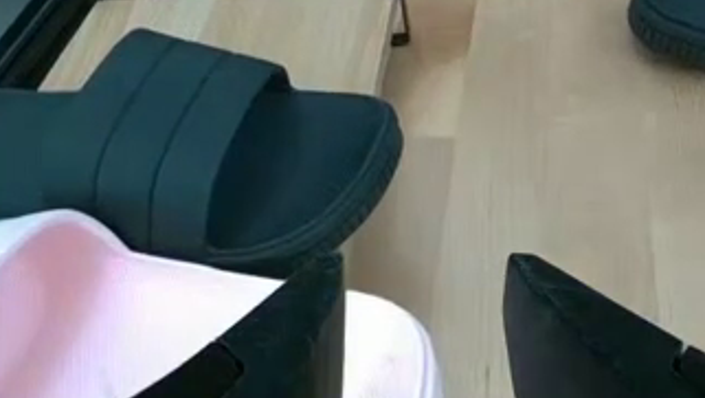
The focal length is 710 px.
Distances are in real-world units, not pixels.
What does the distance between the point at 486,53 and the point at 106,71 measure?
0.742 feet

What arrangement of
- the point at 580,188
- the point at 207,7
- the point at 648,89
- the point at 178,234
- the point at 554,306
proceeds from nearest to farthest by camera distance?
the point at 554,306 < the point at 178,234 < the point at 580,188 < the point at 648,89 < the point at 207,7

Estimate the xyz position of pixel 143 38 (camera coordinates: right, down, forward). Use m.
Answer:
(-0.089, -0.069, 0.302)

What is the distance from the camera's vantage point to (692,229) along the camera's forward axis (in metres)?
0.31

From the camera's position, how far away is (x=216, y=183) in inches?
10.30

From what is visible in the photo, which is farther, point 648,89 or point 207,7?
point 207,7

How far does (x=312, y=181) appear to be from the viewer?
0.28 meters

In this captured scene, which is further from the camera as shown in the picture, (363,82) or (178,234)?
(363,82)

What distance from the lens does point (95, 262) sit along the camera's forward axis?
0.26 m

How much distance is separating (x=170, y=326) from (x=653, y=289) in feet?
0.64

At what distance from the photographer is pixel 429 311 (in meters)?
0.31

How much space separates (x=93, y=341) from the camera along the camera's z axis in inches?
9.89

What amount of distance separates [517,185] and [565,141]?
38mm

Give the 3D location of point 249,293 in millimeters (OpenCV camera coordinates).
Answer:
(-36, 33, 251)

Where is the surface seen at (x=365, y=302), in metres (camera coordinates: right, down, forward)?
(0.004, 0.034, 0.236)

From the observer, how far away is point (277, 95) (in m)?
0.30

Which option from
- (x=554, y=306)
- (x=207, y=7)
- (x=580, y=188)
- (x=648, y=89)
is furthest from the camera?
(x=207, y=7)

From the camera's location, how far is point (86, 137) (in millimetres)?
268

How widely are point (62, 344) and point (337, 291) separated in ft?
0.63

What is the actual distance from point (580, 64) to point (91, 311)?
0.29 m

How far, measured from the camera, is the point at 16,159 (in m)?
0.32

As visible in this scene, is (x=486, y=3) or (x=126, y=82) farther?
(x=486, y=3)

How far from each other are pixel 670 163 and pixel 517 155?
73 mm
